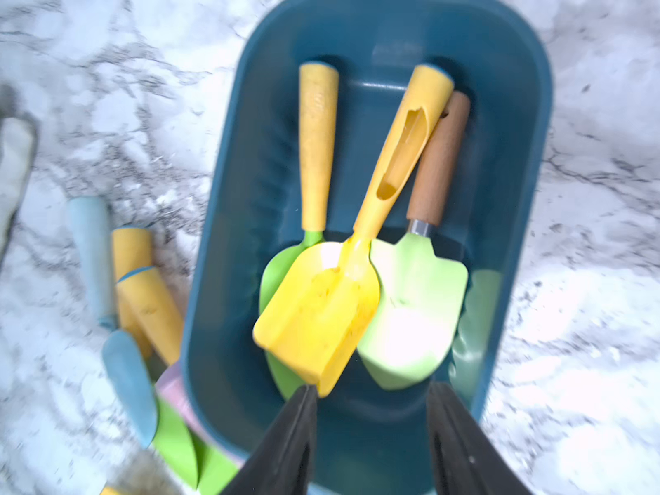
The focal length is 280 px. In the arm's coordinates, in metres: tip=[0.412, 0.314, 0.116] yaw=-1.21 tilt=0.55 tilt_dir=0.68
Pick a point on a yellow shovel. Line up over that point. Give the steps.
Yellow shovel: pixel (323, 312)
Going straight down, the gripper lands at: (393, 334)
Error right in the picture ≈ -0.046 m
Error up in the picture ≈ 0.013 m
Picture right, in the arm's axes = (cos(yaw), sin(yaw)) = (cos(-1.21), sin(-1.21)) = (0.353, -0.936)
Picture up, in the arm's axes = (-sin(yaw), cos(yaw)) = (0.936, 0.353)
Move = error right × picture right + error up × picture up = -0.046 × (0.353, -0.936) + 0.013 × (0.936, 0.353) = (-0.004, 0.048) m
Target = tip + move = (0.412, 0.314) + (-0.004, 0.048) = (0.408, 0.362) m
Length of the move = √((-0.004)² + 0.048²) = 0.048 m
Already lined up (within 0.02 m)? 0.048 ≥ 0.02, so no
